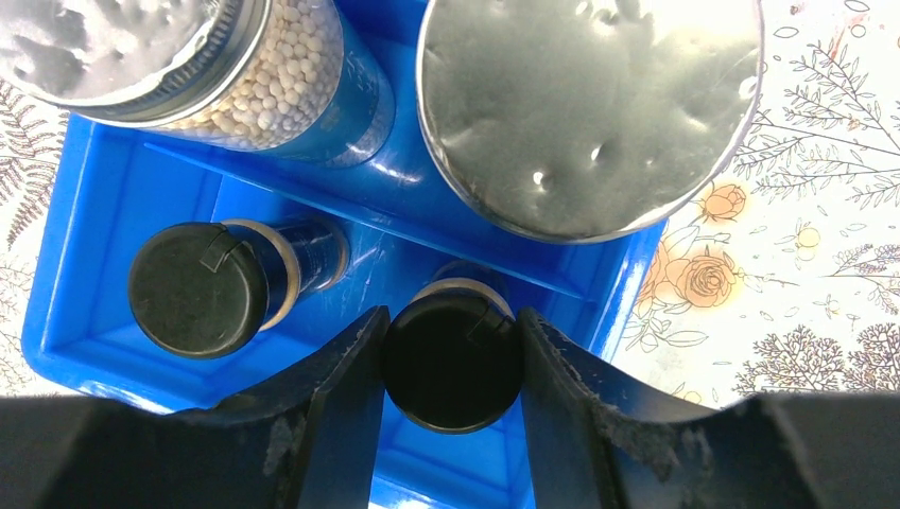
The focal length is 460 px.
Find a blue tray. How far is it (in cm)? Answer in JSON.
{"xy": [97, 213], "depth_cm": 16.5}
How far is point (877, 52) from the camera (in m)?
0.211
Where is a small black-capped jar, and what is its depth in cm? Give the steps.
Position in the image: (451, 366)
Edges: (383, 355), (522, 355)
Size in the image = 522 - 383 = 139 px
Real size: about 3.7 cm
Distance from the camera = focal length * real size / size in the image = 460 * 3.7 / 139 = 12.2 cm
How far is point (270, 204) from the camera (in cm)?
23.4
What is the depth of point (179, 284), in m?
0.130
